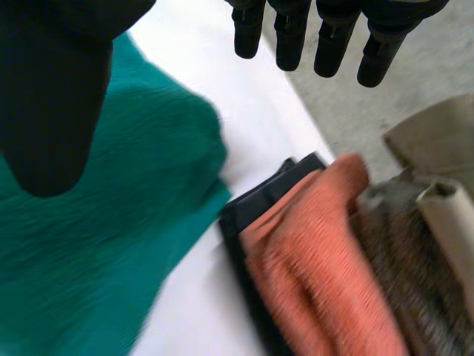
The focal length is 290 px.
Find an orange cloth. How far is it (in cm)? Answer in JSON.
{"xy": [311, 259], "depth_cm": 14.0}
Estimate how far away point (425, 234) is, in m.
0.15
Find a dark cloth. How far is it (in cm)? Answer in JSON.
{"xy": [248, 215], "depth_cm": 21.1}
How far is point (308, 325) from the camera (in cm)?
14.5
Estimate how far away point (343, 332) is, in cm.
13.3
